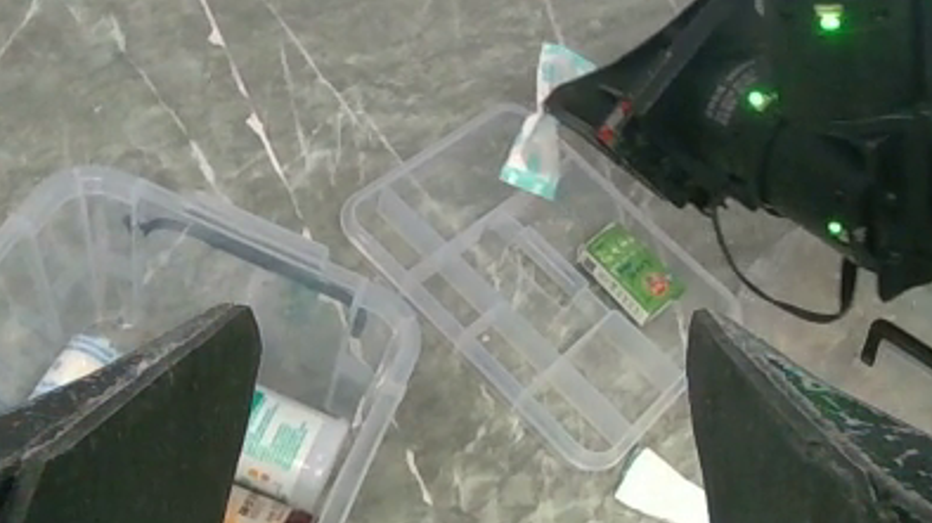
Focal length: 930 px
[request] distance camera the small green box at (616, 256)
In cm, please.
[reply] 57.5
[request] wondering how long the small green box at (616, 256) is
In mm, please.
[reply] 61
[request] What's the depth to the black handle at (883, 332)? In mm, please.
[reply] 580
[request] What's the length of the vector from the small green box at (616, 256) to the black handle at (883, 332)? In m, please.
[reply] 0.176
